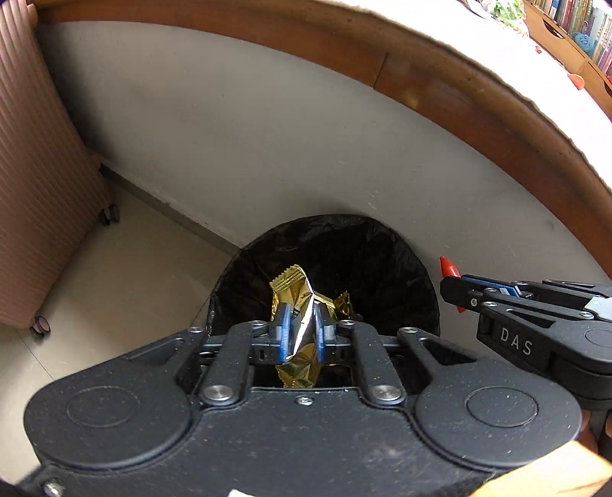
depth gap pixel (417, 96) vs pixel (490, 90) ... 4.8 centimeters
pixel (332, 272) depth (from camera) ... 44.9 centimeters
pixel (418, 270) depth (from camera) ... 36.7 centimeters
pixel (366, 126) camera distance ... 26.1 centimeters
